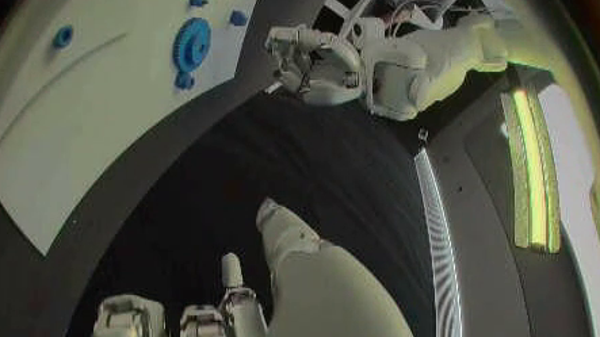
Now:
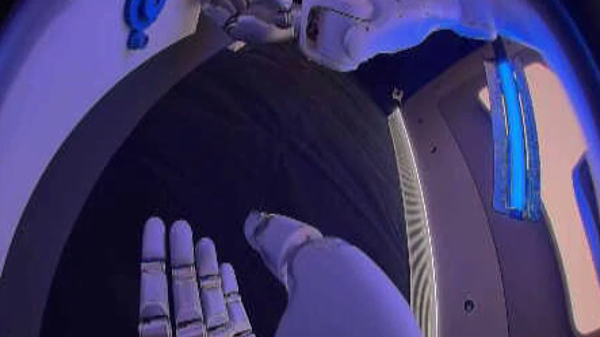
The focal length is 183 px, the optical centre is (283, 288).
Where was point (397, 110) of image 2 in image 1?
[423, 150]
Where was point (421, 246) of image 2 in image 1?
[446, 284]
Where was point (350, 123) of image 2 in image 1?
[377, 165]
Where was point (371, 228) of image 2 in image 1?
[397, 269]
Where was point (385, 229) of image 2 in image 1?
[411, 271]
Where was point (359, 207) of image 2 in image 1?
[385, 249]
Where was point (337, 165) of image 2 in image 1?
[365, 207]
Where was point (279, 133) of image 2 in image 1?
[309, 173]
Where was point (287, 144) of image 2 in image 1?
[317, 184]
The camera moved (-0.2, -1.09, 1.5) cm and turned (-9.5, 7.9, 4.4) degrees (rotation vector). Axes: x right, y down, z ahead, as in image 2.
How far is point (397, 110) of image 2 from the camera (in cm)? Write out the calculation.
In image 1: (423, 150)
Lens distortion: too large to triangulate
Depth by eye: about 181.6 cm
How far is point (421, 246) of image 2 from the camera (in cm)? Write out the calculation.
In image 1: (446, 284)
Lens distortion: too large to triangulate
Depth by eye: about 127.2 cm
